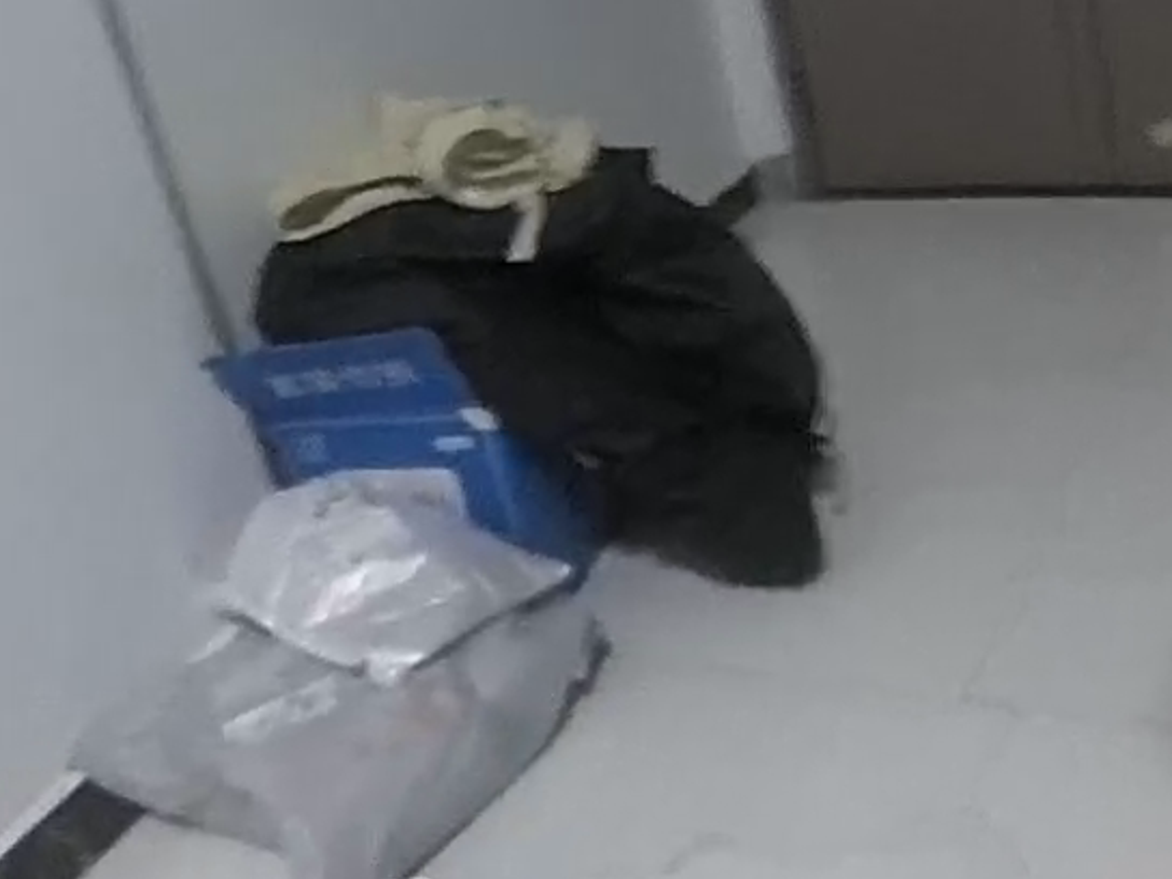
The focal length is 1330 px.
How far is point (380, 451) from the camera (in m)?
1.33
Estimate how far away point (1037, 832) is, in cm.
98.0
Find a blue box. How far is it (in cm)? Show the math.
Pixel: (352, 399)
Edges: (210, 362), (545, 465)
Span in the image = sqrt((545 - 210)^2 + (465 - 362)^2) = 350 px
Physical span ≈ 36.0 cm
Distance from the camera = focal length * physical span / span in the image = 1330 * 36.0 / 350 = 136.8 cm
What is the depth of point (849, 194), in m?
2.40
